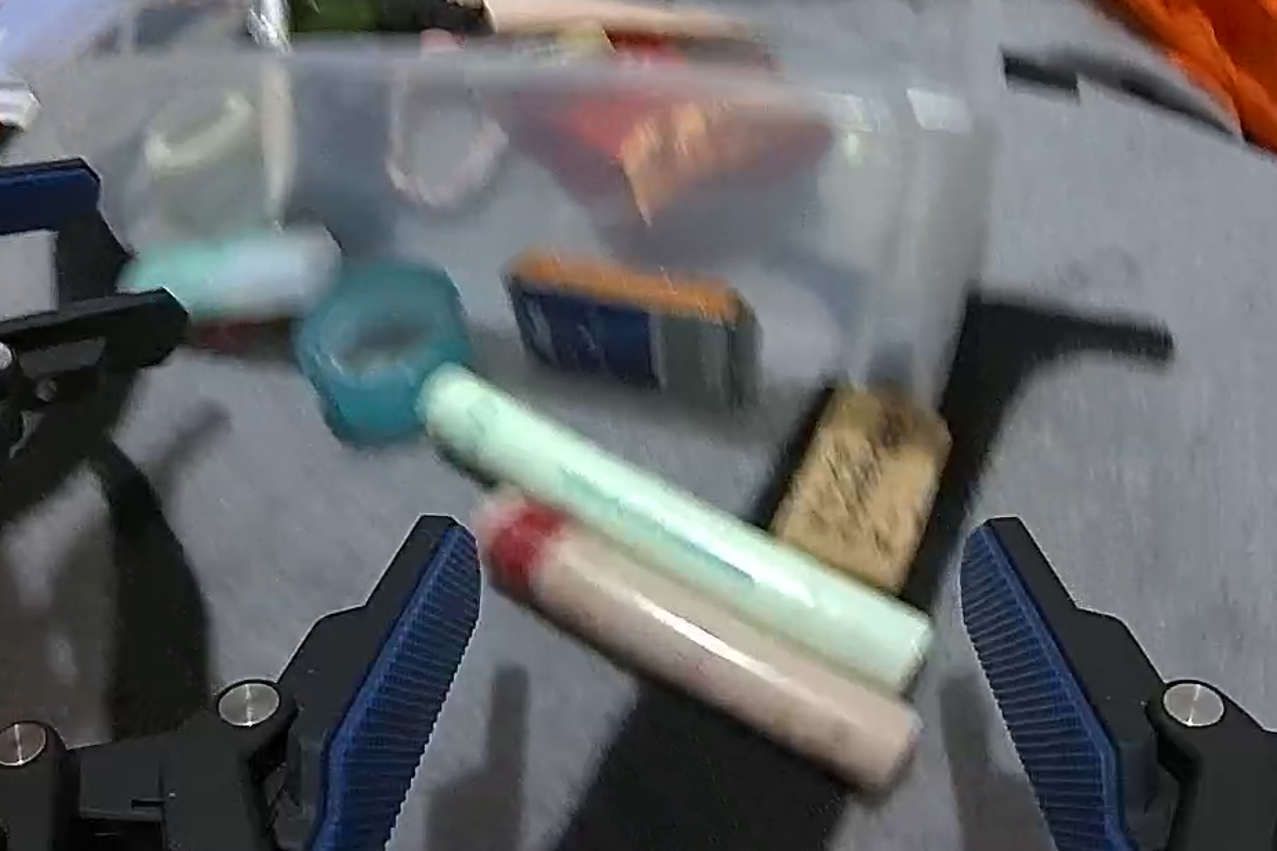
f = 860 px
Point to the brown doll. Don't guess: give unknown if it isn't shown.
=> unknown
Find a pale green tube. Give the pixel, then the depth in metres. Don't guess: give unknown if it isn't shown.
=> (683,509), 0.147 m
